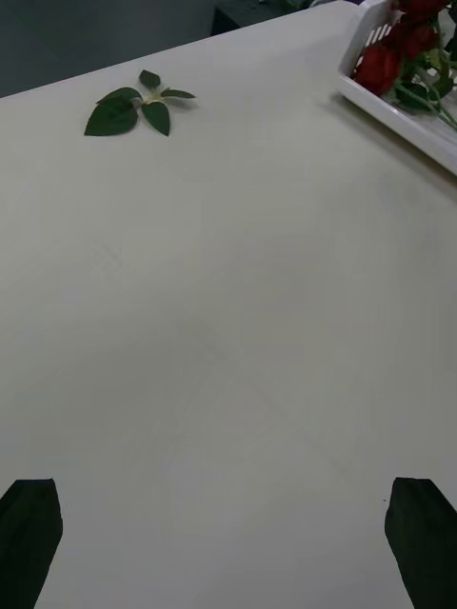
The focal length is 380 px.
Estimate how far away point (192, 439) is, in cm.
28.9
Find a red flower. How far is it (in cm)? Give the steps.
Position in the image: (378, 70)
Opposite edges: (363, 60), (395, 78)
Span in the image = sqrt((395 - 363)**2 + (78 - 60)**2) = 37 px
Physical span ~ 6.0 cm
Depth = focal length * physical span / span in the image = 380 * 6.0 / 37 = 61.6 cm
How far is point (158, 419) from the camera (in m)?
0.291
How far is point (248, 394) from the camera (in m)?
0.319
